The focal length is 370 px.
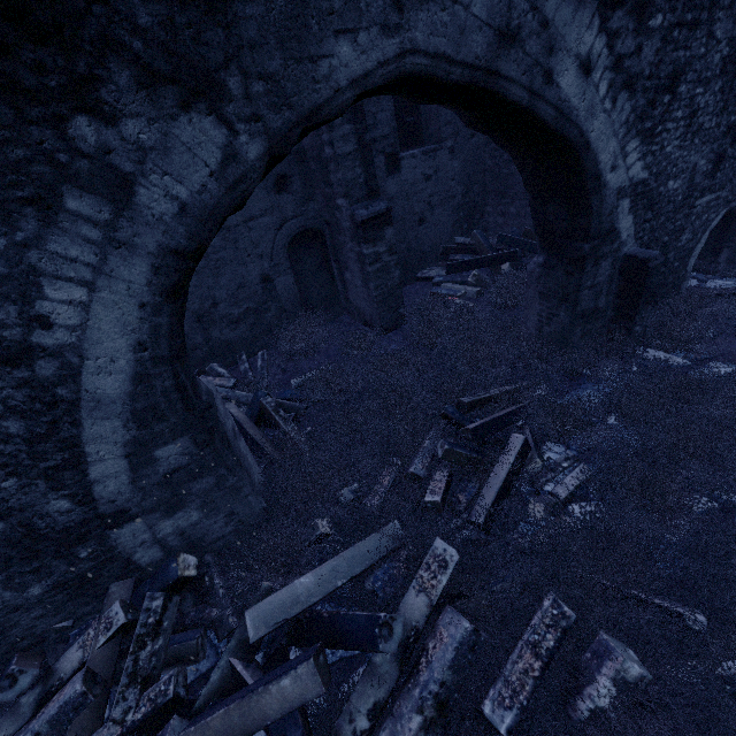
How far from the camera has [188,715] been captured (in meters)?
2.67

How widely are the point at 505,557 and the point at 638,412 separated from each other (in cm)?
224

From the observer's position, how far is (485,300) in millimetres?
7215

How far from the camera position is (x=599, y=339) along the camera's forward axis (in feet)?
16.9

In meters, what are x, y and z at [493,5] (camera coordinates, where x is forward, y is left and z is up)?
(2.55, -0.87, 2.51)

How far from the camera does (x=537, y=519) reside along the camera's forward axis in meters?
3.22

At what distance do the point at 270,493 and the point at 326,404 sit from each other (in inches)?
67.0

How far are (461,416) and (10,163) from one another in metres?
4.13

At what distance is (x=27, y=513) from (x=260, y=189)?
545 cm

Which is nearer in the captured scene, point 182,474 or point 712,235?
point 182,474

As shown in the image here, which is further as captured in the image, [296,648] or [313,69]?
[296,648]

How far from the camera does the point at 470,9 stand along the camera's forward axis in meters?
2.51

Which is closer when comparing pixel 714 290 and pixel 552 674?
pixel 552 674

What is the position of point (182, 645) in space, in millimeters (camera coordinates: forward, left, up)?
(2988, 1508, -2255)

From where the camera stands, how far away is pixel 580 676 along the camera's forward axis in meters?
2.36

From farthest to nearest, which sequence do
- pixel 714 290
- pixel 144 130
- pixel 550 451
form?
pixel 714 290, pixel 550 451, pixel 144 130

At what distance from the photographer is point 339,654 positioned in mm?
2932

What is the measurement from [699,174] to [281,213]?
601cm

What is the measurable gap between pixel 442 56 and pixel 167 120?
1.89m

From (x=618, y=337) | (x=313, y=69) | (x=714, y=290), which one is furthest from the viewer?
(x=714, y=290)

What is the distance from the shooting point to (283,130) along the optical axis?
92.4 inches

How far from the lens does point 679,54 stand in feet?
11.6

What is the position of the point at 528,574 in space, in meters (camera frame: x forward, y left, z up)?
(2.83, -1.23, -1.59)
